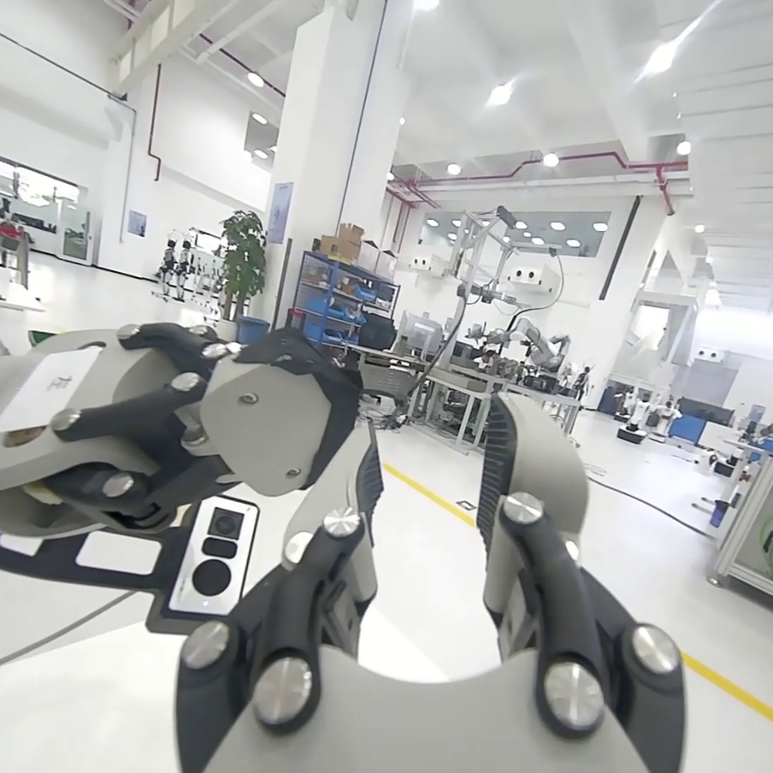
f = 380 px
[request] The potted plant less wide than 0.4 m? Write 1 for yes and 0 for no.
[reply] 0
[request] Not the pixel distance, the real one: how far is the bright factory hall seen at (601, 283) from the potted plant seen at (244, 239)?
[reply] About 5.45 m.
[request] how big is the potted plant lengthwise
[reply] About 1.35 m.
